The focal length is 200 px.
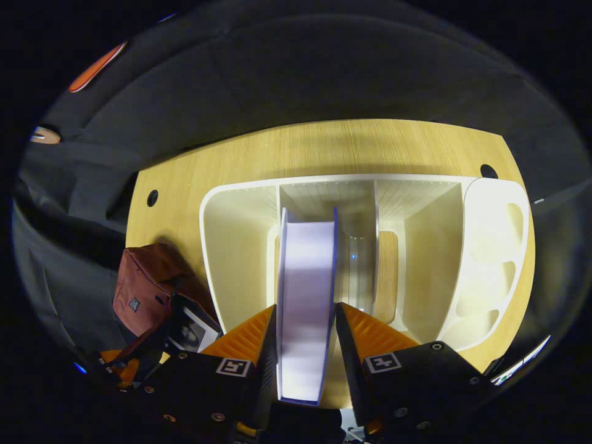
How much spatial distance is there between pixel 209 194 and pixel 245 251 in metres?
0.126

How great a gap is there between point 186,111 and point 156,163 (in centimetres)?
30.4

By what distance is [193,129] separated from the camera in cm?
28.4

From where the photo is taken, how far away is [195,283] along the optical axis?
1.128 ft

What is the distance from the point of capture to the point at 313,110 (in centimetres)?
27.2

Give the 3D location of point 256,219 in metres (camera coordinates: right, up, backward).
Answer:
(-0.054, 0.004, -0.267)

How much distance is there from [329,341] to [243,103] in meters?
0.323

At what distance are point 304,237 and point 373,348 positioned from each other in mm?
96

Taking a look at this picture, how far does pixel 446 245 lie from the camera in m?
0.158

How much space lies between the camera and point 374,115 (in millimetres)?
288

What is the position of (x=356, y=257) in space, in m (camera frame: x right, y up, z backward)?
(0.091, -0.060, -0.284)

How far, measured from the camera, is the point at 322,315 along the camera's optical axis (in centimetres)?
12.5

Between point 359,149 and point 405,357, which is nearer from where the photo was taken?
point 405,357

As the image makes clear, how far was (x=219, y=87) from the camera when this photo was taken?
0.174 m

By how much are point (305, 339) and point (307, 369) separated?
32 millimetres

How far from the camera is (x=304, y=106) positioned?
253 mm

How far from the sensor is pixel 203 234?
7.25 inches

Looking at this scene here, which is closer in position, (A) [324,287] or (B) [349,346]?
(B) [349,346]

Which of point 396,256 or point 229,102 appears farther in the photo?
point 396,256

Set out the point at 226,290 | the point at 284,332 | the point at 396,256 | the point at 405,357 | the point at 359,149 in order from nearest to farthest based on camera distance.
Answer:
the point at 405,357, the point at 284,332, the point at 226,290, the point at 396,256, the point at 359,149

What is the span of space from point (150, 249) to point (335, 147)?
43.9cm

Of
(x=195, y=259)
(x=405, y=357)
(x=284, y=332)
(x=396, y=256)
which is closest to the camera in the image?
(x=405, y=357)

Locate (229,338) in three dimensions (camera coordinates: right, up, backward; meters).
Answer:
(-0.040, -0.077, -0.092)
